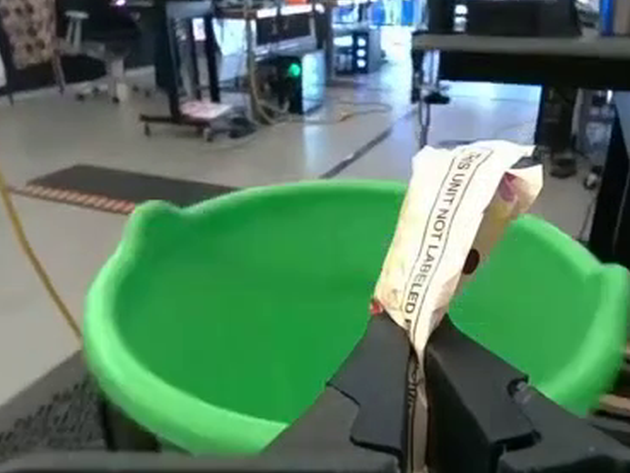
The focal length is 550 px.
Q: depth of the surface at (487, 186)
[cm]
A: 9.7 cm.
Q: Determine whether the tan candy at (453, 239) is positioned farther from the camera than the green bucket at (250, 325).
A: No.
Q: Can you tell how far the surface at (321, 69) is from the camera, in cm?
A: 421.6 cm.
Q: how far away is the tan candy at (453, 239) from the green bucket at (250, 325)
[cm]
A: 17.3 cm.
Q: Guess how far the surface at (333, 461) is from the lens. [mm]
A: 35 mm.
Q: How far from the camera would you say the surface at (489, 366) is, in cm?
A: 7.9 cm.
